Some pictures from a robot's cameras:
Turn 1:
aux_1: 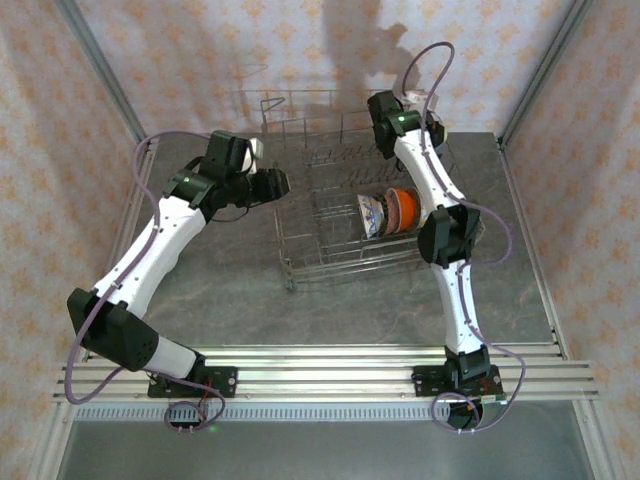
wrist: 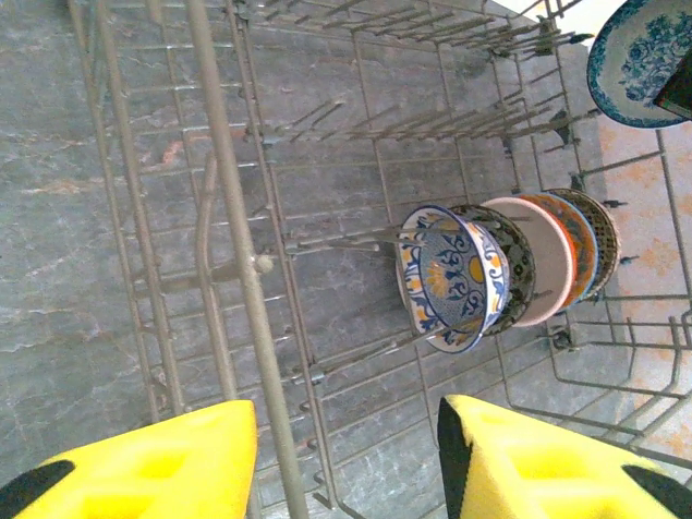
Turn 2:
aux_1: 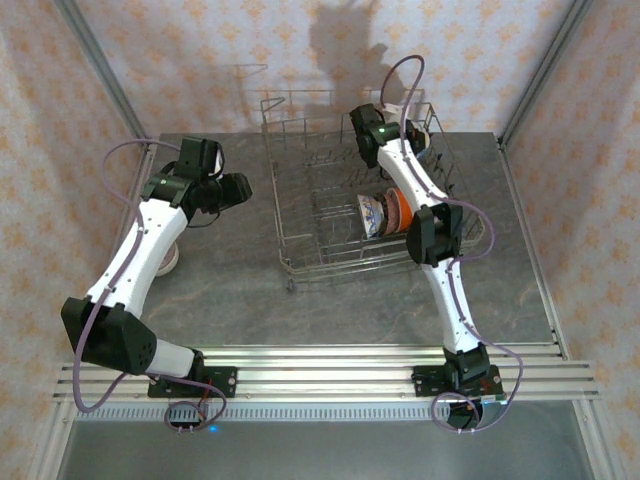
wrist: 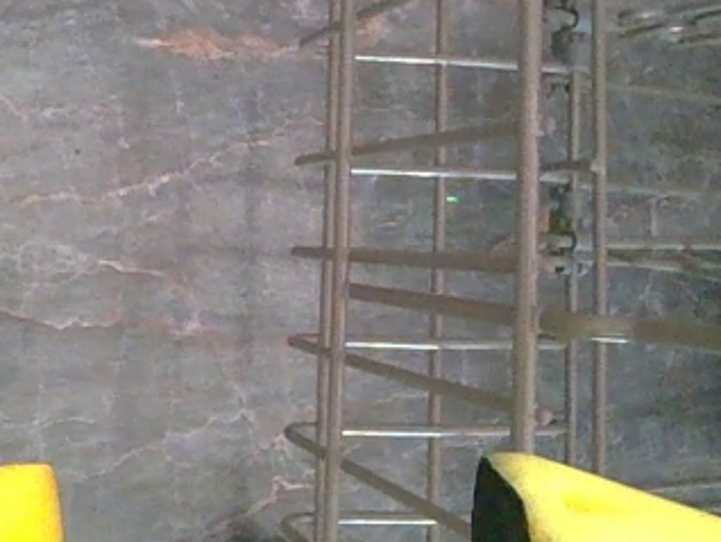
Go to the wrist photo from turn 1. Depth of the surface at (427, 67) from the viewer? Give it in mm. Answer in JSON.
{"value_mm": 496}
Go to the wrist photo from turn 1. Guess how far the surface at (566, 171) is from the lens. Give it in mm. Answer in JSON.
{"value_mm": 624}
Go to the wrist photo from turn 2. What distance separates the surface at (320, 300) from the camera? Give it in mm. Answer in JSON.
{"value_mm": 336}
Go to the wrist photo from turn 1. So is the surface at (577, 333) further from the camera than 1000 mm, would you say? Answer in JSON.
{"value": false}
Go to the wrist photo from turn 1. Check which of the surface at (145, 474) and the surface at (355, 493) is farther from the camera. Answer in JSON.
{"value": "surface at (355, 493)"}
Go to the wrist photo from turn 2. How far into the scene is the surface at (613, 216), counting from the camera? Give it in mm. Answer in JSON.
{"value_mm": 403}
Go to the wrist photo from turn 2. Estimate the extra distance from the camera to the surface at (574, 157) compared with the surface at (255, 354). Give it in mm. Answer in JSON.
{"value_mm": 64}
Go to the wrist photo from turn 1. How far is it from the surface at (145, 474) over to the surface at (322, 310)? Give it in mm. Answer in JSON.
{"value_mm": 310}
